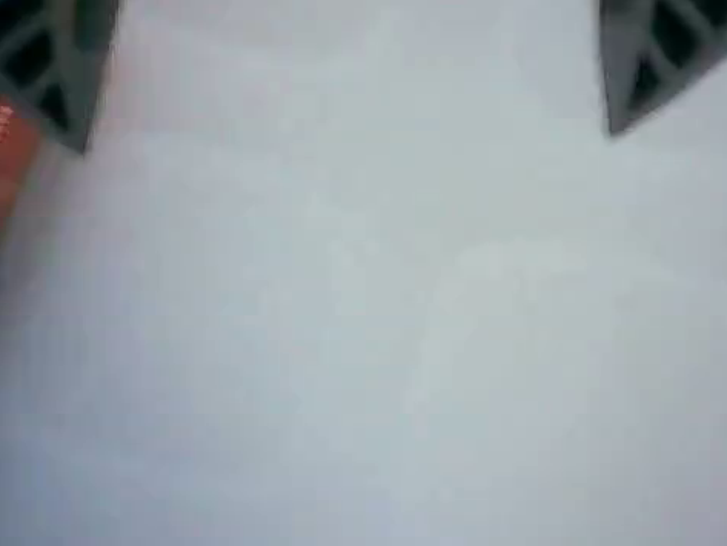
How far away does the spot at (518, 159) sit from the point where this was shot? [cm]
23.3 cm.

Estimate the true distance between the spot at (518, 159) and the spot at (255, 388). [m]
0.117 m.

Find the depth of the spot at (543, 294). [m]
0.233 m.

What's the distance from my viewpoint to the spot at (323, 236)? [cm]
23.2 cm.

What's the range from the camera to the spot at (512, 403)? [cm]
23.2 cm.

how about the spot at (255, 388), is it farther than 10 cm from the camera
Yes.

